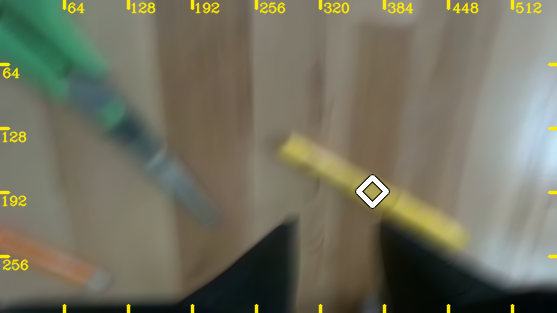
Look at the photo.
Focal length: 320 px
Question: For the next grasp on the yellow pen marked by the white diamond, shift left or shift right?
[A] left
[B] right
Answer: [B] right

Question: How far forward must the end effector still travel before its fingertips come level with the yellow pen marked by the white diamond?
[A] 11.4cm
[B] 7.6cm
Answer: [B] 7.6cm

